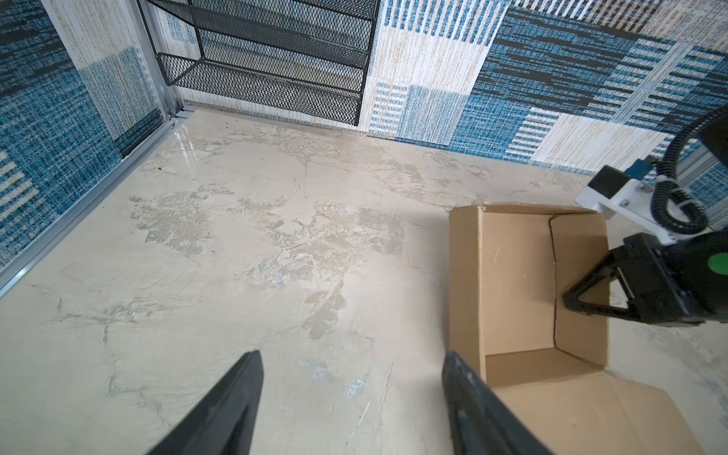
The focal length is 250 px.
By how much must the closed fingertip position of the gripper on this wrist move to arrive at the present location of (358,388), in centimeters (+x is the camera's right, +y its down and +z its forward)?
(1.0, 10.4, 15.5)

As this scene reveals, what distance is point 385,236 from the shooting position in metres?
0.383

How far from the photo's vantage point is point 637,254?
0.217 metres

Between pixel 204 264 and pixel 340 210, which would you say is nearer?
pixel 204 264

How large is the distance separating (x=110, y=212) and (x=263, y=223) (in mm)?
197

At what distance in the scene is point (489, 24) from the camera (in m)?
0.463

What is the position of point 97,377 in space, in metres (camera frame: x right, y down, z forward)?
(-0.222, 0.131, 0.225)

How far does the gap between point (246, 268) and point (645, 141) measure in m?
0.881

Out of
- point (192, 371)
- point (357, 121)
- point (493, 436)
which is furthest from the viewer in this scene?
point (357, 121)

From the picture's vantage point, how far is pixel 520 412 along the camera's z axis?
9.44 inches

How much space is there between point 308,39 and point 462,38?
0.953 feet

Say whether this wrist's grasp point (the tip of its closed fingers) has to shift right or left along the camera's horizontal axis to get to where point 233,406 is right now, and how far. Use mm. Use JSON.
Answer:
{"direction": "left", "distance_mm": 33}

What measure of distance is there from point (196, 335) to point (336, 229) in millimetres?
205

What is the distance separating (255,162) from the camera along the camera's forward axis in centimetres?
45.2

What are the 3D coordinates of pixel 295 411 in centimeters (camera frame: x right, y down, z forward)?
(-4.9, 16.3, 23.0)

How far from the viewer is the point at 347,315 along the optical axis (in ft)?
0.968

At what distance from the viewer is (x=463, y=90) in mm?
538

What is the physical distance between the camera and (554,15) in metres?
0.449

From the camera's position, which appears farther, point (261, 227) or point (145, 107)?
point (145, 107)

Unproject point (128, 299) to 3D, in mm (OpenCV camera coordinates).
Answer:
(-234, 80, 271)

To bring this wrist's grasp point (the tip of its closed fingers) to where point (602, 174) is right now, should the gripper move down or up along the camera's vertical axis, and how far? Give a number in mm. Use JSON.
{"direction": "up", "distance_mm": 96}

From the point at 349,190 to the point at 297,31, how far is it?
29.9 cm

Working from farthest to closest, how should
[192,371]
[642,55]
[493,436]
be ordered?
[642,55]
[192,371]
[493,436]

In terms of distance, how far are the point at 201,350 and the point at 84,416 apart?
0.088 m

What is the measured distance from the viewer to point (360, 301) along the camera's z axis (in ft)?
1.013

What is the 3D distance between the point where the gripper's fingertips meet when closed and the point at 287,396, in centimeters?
18.5

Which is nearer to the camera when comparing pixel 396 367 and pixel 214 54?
pixel 396 367
